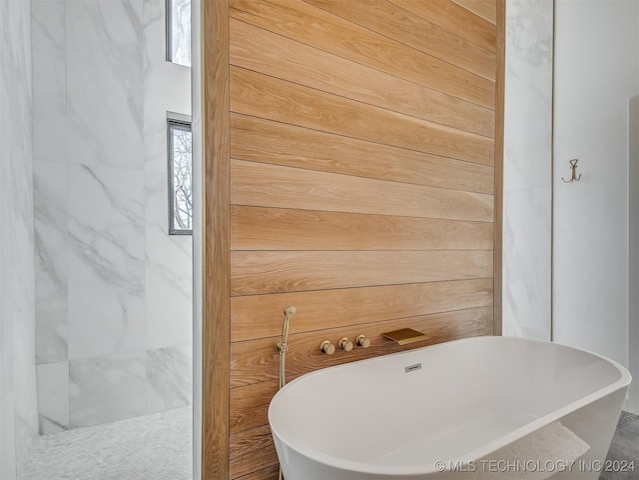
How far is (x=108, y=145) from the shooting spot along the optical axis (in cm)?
268

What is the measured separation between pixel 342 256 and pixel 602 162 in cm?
207

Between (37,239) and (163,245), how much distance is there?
0.75 metres

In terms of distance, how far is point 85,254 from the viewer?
2.60 m

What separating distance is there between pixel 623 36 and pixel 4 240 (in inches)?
146

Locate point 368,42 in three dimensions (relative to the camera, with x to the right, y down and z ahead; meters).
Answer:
(0.24, -0.97, 1.94)

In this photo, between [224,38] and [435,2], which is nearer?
[224,38]

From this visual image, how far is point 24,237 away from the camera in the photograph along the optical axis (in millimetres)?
2193

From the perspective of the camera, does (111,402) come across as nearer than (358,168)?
No

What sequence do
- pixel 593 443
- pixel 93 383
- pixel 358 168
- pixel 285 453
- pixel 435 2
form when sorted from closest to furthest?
pixel 285 453, pixel 593 443, pixel 358 168, pixel 435 2, pixel 93 383

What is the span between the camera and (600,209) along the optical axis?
2666 millimetres

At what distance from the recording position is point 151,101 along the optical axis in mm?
2820

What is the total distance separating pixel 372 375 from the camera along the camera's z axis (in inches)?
68.1

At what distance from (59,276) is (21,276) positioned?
44 centimetres

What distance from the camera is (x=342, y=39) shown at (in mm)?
1847

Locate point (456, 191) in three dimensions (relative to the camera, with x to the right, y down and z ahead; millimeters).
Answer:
(806, -284, 2316)

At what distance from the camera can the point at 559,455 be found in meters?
1.28

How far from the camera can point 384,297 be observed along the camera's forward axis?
1.99 meters

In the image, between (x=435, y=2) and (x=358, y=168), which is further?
(x=435, y=2)

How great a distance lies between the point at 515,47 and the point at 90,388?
162 inches

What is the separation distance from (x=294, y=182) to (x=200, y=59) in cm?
59

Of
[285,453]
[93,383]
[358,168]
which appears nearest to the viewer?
[285,453]

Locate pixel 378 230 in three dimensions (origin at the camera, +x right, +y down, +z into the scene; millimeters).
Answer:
(296, -47, 1962)
